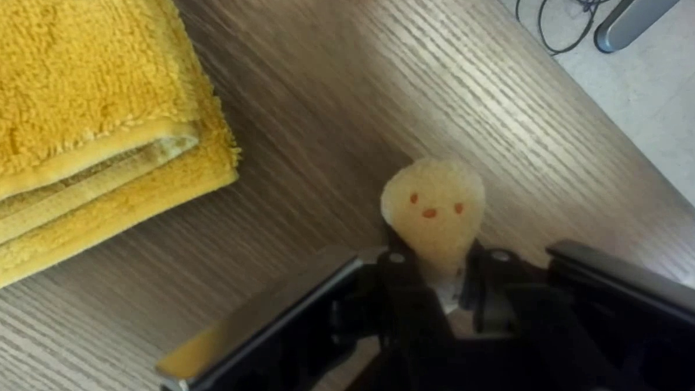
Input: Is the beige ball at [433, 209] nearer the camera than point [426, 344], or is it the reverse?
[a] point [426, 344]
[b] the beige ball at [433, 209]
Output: [a] point [426, 344]
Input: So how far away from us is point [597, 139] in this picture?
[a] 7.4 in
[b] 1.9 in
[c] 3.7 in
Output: [a] 7.4 in
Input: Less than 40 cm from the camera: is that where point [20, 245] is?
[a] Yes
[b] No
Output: [a] Yes
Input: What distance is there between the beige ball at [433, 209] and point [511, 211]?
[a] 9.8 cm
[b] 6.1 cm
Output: [b] 6.1 cm
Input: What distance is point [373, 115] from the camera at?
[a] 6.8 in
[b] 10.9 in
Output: [a] 6.8 in
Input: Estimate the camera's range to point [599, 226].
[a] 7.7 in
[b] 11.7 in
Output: [a] 7.7 in
